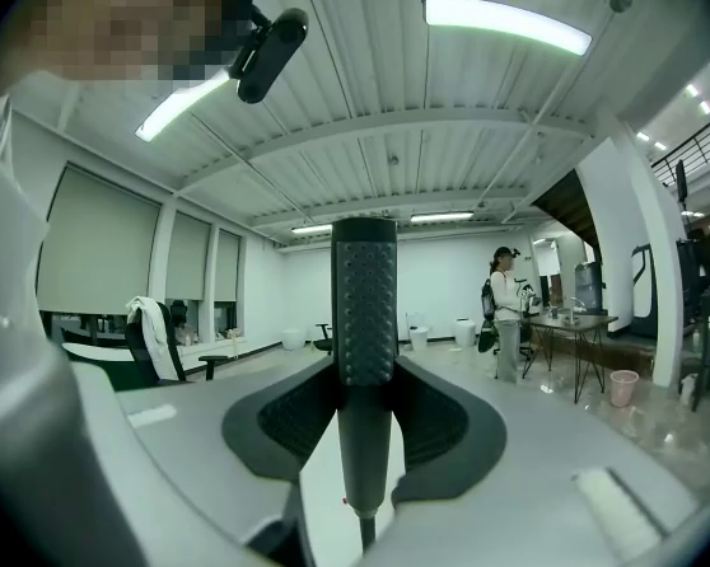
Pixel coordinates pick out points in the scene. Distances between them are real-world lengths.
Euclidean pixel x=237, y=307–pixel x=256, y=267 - 98 centimetres.
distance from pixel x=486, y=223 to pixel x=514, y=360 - 354 centimetres.
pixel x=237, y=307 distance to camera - 383 centimetres.
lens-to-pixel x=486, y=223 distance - 388 centimetres.
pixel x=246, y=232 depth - 390 centimetres.
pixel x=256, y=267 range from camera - 419 centimetres.
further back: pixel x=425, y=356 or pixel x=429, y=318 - Pixel x=429, y=318.
